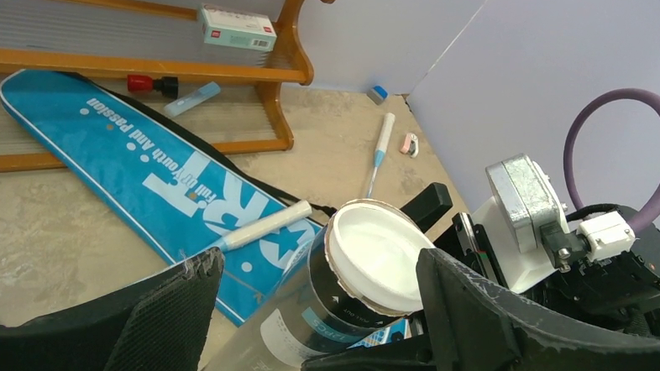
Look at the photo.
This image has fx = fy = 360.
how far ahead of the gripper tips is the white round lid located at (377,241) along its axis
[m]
I'd say 0.030 m.
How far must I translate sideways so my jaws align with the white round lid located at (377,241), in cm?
It's 2.4 cm to the right.
